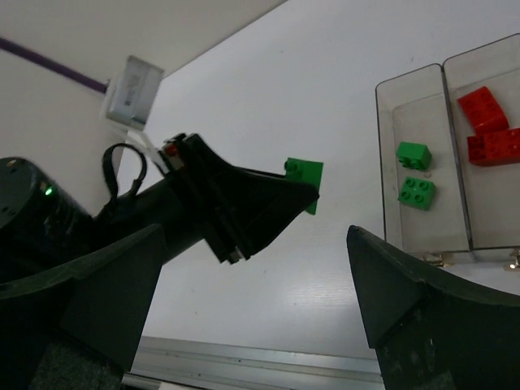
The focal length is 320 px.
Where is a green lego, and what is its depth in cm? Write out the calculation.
Location: (418, 192)
Edge pixels: (413, 207), (421, 179)
Size in pixels = sqrt((421 - 413)**2 + (207 - 179)**2) = 29 px
True size ~ 3.3 cm
Depth = focal length * true size / size in pixels = 320 * 3.3 / 29 = 36.4 cm
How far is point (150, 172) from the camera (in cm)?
80.7
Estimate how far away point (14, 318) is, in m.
0.062
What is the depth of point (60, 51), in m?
0.876
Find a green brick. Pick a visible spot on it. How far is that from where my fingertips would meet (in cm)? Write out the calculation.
Where the fingertips would meet: pixel (254, 233), depth ~ 14.9 cm
Green brick: pixel (414, 156), depth ~ 37.7 cm
Forward = object depth - fingertip depth = 37.7 - 14.9 = 22.8 cm
Right of the fingertips ~ 18.1 cm
Down from the fingertips ~ -6.2 cm
Total distance = sqrt(forward**2 + right**2 + down**2) = sqrt(22.8**2 + 18.1**2 + (-6.2)**2) = 29.8 cm
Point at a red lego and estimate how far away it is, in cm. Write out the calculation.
Location: (484, 114)
Edge pixels: (472, 92), (494, 131)
Size in pixels = sqrt((494 - 472)**2 + (131 - 92)**2) = 45 px
True size ~ 5.4 cm
Depth = focal length * true size / size in pixels = 320 * 5.4 / 45 = 38.4 cm
